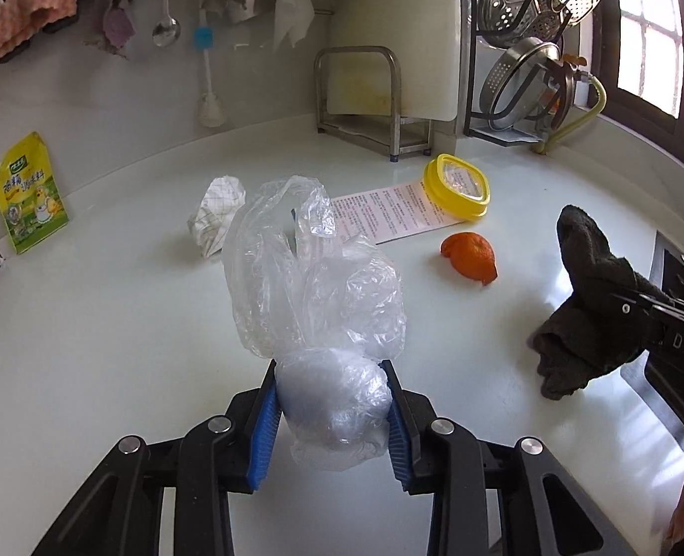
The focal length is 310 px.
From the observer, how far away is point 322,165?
1.338ft

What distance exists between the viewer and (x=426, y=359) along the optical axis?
0.562ft

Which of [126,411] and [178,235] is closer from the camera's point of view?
[126,411]

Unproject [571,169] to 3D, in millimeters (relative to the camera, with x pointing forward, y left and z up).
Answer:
(486, -490, 237)

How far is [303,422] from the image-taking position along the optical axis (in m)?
0.091

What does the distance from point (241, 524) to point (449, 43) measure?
18.17 inches

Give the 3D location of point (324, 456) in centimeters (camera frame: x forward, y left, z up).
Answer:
(9.1, 0.6, -6.0)

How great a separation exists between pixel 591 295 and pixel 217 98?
21.81 inches

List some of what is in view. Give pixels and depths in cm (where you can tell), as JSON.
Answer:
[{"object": "pot rack", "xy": [530, 81]}, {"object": "printed leaflet", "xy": [391, 211], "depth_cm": 27.3}, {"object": "crumpled clear plastic bag", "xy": [316, 296]}, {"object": "cutting-board rack", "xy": [395, 109], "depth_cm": 36.3}, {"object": "crumpled checked paper", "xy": [216, 216], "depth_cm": 22.6}, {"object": "orange peel", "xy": [471, 256], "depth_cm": 21.6}]

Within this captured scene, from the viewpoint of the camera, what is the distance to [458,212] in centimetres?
27.2

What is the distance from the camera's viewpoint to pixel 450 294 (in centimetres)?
21.3

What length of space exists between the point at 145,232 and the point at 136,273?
0.259ft

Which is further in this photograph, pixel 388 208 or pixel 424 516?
pixel 388 208

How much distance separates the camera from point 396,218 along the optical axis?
10.65 inches

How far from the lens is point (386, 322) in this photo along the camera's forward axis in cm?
11.6

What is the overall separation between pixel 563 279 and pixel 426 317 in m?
0.151

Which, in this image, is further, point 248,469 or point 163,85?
point 163,85

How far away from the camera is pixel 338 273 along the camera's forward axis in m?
0.115
